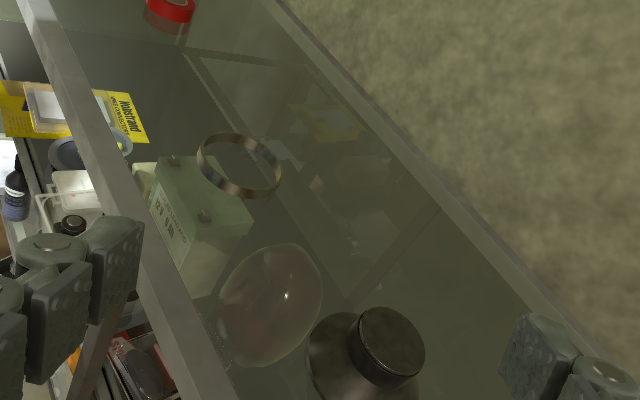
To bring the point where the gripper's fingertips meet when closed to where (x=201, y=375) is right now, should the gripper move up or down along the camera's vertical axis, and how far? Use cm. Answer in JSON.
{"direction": "down", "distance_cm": 8.1}

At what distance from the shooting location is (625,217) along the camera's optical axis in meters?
0.569

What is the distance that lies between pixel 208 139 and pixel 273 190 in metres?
0.082

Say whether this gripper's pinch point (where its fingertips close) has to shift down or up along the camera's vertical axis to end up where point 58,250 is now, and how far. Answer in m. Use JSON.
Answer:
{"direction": "up", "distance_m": 0.018}

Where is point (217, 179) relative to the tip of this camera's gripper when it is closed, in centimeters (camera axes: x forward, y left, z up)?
(28.5, 9.6, 4.9)

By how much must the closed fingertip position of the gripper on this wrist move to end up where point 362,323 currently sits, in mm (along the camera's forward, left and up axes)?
(187, -28, -57)

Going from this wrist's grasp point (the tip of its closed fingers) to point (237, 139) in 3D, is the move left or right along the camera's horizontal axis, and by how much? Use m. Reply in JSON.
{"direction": "left", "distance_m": 0.089}

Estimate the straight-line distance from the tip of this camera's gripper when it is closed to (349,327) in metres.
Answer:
0.222

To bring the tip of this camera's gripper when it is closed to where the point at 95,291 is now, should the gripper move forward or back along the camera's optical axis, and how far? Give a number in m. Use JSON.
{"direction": "back", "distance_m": 0.025}

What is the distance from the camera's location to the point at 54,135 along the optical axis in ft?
2.521

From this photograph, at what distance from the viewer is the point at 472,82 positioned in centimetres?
69.8

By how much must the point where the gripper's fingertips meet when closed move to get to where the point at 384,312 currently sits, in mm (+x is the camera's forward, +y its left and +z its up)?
(205, -46, -53)

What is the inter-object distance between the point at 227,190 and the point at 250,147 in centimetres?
8.3

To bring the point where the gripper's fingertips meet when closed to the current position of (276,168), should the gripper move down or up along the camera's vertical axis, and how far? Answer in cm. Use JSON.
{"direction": "up", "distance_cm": 6.3}

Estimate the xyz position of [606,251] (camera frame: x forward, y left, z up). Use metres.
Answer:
(0.587, -0.355, -0.064)

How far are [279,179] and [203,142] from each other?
0.266ft

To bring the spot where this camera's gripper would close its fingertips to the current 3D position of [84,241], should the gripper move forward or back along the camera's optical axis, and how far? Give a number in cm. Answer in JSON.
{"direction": "back", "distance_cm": 2.6}

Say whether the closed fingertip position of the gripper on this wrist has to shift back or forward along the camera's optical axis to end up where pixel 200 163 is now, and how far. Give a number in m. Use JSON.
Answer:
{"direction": "forward", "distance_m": 0.295}

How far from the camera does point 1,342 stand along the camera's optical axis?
8.3 cm

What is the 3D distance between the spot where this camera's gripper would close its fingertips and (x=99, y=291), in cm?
6.4
